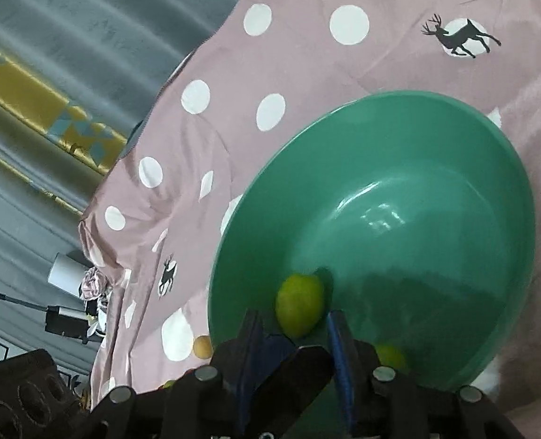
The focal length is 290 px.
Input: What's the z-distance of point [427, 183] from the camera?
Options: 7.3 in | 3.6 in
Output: 7.3 in
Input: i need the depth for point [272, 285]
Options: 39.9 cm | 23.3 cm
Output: 23.3 cm
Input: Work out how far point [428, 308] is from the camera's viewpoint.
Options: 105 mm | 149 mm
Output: 149 mm
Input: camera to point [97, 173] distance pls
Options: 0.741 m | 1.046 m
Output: 1.046 m
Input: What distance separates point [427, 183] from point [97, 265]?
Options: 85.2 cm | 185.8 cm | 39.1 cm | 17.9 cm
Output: 85.2 cm
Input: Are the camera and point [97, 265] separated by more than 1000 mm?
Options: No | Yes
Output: No
